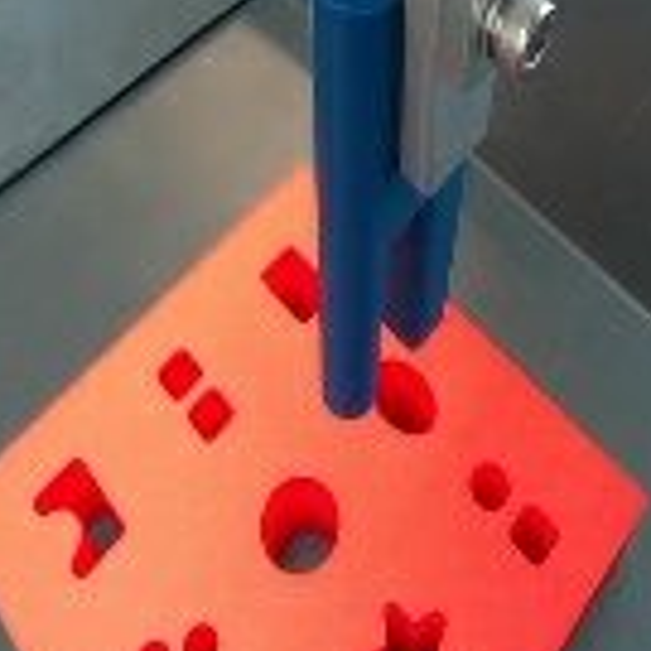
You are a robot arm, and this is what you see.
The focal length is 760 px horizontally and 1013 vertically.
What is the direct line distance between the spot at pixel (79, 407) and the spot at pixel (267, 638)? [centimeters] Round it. It's about 13 cm.
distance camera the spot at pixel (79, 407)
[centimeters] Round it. Somewhere near 38 cm.
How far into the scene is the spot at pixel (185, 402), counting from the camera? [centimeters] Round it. Close to 37 cm.
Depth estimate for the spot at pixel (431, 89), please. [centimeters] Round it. Maybe 12 cm.
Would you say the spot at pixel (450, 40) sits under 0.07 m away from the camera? No.
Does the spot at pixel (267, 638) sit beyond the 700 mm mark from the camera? No.
